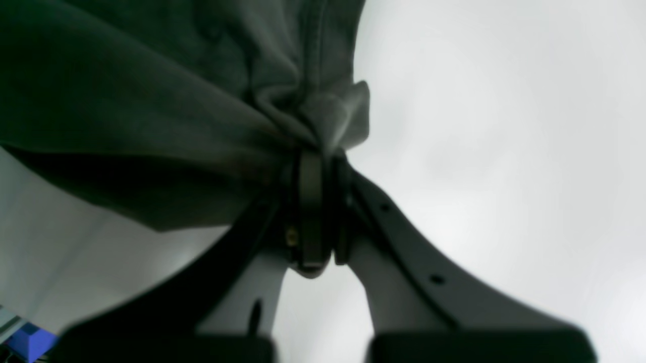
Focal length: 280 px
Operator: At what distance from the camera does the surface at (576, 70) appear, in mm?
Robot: Roughly 182 millimetres.
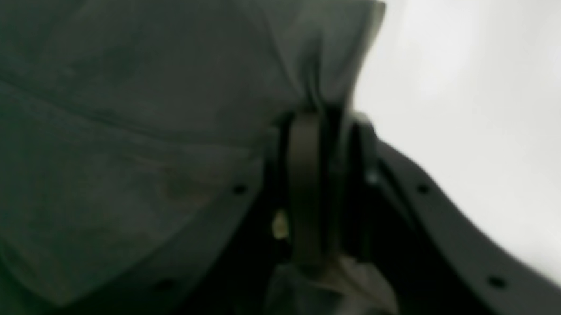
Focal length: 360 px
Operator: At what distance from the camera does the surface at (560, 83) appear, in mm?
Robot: Roughly 97 millimetres.
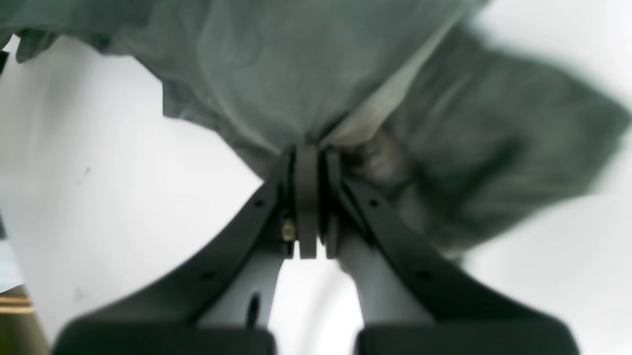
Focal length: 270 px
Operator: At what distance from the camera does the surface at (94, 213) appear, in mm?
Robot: Roughly 239 millimetres.
